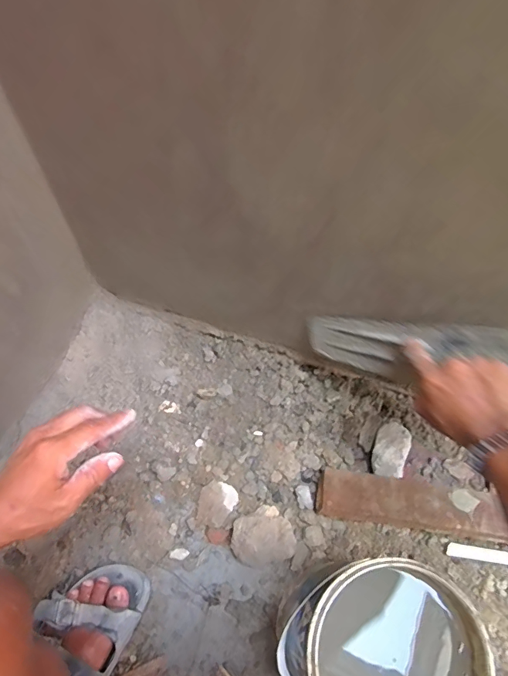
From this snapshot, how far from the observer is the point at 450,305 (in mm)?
510

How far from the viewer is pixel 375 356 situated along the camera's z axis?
22.63 inches

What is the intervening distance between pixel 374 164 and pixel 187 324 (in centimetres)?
41.3

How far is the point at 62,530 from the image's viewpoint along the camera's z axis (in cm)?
58.4

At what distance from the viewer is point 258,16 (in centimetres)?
32.0

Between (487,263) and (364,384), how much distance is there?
0.294 meters

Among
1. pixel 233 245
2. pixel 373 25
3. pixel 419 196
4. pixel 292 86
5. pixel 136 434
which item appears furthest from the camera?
pixel 136 434

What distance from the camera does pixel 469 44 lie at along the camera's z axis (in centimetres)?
29.9

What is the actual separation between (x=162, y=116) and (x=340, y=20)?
6.20 inches

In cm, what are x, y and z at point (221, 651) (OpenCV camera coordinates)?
(-4.2, 41.8, 54.6)

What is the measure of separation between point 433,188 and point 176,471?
464mm

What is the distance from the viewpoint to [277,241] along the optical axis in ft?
1.624

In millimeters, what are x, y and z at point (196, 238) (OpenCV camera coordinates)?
(-67, -109, 531)

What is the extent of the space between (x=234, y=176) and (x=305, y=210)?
72mm

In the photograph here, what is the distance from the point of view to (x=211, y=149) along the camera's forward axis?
0.416m

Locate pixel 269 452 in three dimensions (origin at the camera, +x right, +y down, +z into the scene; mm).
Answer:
(21, 172, 655)

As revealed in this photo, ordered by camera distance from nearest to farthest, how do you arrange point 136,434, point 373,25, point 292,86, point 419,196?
point 373,25, point 292,86, point 419,196, point 136,434

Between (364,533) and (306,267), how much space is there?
0.386m

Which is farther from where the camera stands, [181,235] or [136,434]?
[136,434]

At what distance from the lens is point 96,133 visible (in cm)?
43.6

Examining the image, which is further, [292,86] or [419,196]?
[419,196]

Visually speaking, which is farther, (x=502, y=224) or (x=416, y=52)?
(x=502, y=224)

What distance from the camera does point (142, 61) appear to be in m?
0.367
